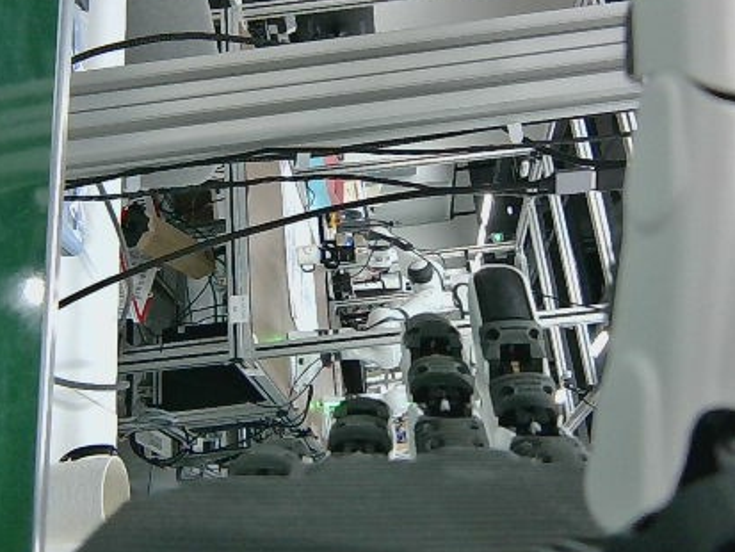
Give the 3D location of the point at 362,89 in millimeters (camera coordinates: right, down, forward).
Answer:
(-3, -107, 470)

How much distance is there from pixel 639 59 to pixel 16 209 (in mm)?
250

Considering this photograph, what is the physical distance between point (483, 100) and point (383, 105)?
0.057 m

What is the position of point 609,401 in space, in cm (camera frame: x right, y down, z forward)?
(2.1, 1.1, 7.3)

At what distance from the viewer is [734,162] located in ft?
0.213

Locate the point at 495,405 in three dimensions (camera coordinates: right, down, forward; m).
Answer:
(0.034, 0.034, 0.221)

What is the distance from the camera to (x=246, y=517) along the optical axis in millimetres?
84

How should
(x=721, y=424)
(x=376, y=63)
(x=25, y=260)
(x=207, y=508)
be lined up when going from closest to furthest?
(x=721, y=424), (x=207, y=508), (x=25, y=260), (x=376, y=63)

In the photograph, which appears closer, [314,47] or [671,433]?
[671,433]

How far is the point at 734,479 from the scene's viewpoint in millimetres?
64

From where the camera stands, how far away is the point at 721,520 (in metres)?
0.062

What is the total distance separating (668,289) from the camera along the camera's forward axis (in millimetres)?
67

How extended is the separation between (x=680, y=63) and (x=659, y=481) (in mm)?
35

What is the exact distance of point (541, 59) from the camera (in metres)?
0.472

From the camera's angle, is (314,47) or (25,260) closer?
(25,260)

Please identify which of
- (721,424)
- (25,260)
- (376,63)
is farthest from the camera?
(376,63)

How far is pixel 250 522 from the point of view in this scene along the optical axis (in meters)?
0.084

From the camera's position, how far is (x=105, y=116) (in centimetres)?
46.8

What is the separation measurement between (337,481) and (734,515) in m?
0.043

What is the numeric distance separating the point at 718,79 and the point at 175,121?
43.5 cm

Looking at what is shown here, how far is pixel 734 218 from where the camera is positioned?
6.4 cm

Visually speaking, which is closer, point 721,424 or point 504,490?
point 721,424
